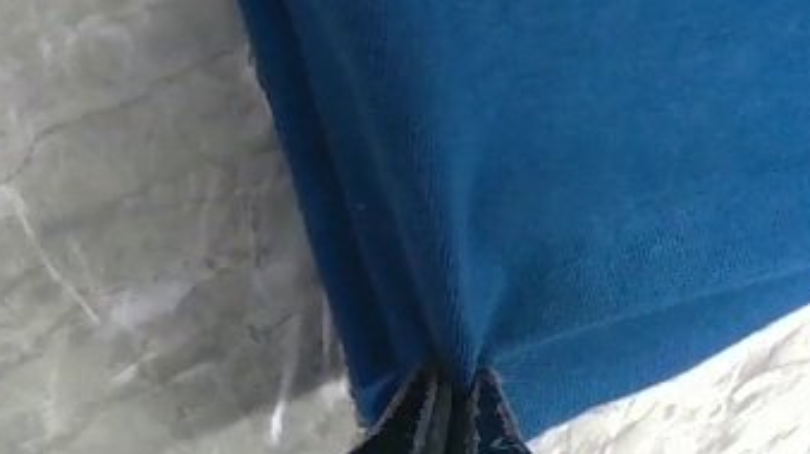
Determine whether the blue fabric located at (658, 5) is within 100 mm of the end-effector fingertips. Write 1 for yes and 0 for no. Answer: 1
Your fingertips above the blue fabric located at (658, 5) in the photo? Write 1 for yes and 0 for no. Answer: 0
